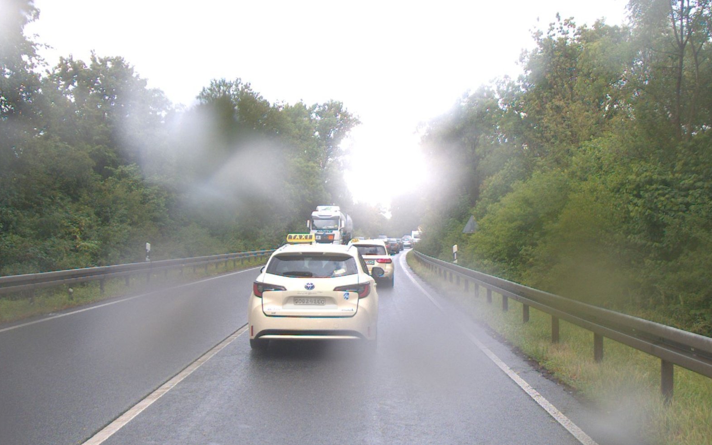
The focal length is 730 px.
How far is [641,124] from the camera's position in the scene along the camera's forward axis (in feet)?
58.5

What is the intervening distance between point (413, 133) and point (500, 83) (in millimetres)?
9116

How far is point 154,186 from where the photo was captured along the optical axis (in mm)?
36455

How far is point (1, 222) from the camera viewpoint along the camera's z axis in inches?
811

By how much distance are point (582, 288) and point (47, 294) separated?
44.2ft

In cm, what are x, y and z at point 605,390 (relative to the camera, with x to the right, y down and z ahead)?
(240, 154, 694)

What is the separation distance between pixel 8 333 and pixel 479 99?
40916 millimetres

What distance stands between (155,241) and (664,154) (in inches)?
752

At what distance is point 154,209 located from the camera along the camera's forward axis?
33.3 m

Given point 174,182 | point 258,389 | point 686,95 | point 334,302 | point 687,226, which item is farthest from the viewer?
point 174,182

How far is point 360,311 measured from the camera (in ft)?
29.5

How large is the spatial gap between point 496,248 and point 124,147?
20.0 metres

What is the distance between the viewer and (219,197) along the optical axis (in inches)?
1948

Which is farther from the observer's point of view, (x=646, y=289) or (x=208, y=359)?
(x=646, y=289)

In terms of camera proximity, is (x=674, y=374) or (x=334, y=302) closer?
(x=674, y=374)

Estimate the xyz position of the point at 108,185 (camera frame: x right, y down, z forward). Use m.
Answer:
(-10.98, -1.58, 32.39)

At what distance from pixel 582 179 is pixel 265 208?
46477mm

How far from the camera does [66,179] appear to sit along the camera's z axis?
26006 mm

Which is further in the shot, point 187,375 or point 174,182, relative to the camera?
point 174,182

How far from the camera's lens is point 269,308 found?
29.7ft

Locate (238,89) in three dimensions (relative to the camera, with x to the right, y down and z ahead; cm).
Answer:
(-938, -1015, 5857)

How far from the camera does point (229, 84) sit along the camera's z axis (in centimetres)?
5669

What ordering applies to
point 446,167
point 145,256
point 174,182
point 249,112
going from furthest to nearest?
point 249,112
point 446,167
point 174,182
point 145,256
